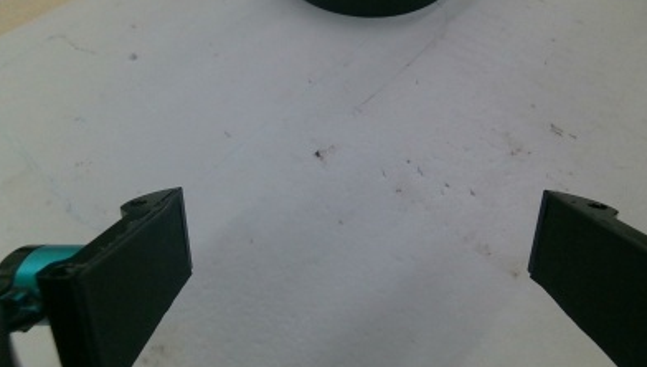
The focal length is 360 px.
How long would a straight line from pixel (471, 114) to pixel (410, 199) be in millimetres? No need to be exact. Just the number. 74
distance from camera to pixel (580, 30) in millimetres? No need to be exact. Just the number. 261
I'm trying to figure out if pixel (192, 164) or pixel (528, 351) is closer to the camera. Which? pixel (528, 351)
Tell me the distance between the camera and pixel (410, 199). Use millimetres. No need to be exact. Just the number. 196
Determine whether pixel (83, 91) is positioned farther from the camera than pixel (312, 237). Yes or no? Yes
How far does the camera sit from pixel (471, 114) in millimetres? No need to be exact. Just the number. 224
